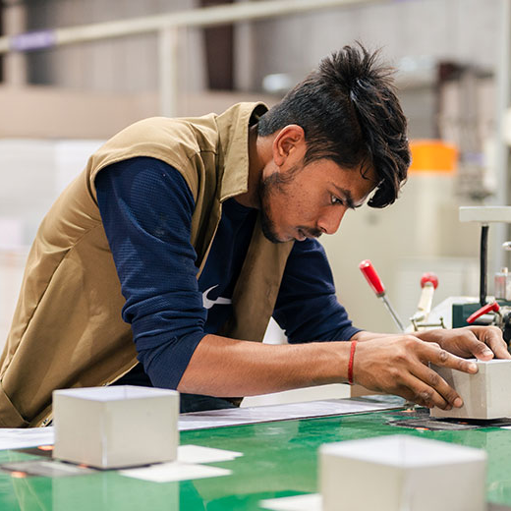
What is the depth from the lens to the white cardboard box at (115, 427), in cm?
132.7
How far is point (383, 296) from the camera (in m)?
2.07
